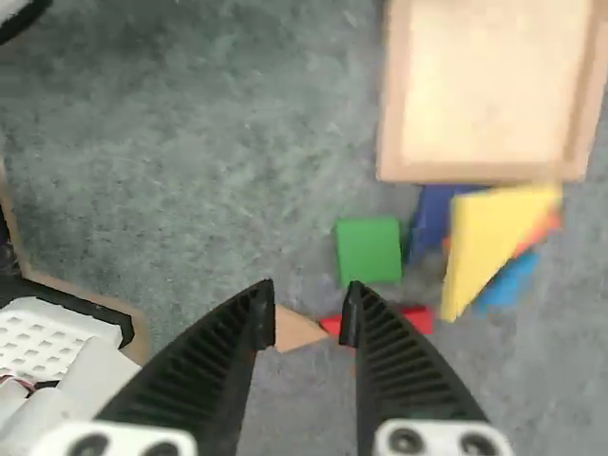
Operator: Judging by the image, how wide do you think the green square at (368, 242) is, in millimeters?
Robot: 36 mm.
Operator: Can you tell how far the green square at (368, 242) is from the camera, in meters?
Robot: 0.237 m.
